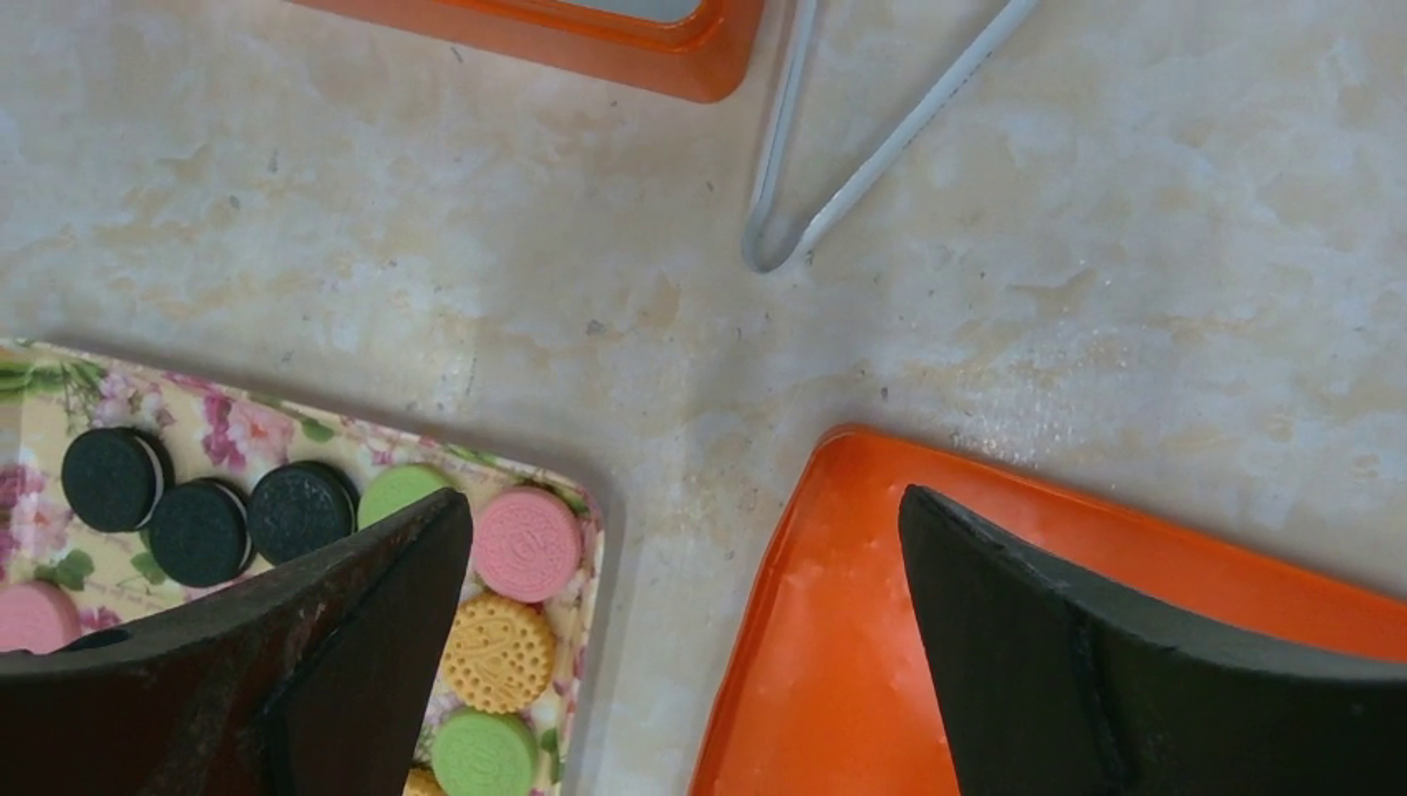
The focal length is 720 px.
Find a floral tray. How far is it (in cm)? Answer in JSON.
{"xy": [231, 431], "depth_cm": 30.5}
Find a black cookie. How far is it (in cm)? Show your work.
Location: (301, 501)
Edge pixels: (250, 529), (349, 487)
Apparent size = √((349 − 250)² + (529 − 487)²) = 108 px
True size ≈ 4.6 cm
Distance from the camera = focal length × true size ÷ apparent size = 720 × 4.6 ÷ 108 = 30.7 cm
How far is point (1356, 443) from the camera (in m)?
0.23
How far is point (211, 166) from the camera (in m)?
0.30
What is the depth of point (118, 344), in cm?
31.6
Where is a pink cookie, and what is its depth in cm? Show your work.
Location: (525, 526)
Edge pixels: (486, 584), (565, 505)
Apparent size = √((565 − 486)² + (584 − 505)²) = 112 px
True size ≈ 4.6 cm
Distance from the camera = focal length × true size ÷ apparent size = 720 × 4.6 ÷ 112 = 29.6 cm
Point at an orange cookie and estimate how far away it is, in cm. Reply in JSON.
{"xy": [500, 647], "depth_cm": 28.1}
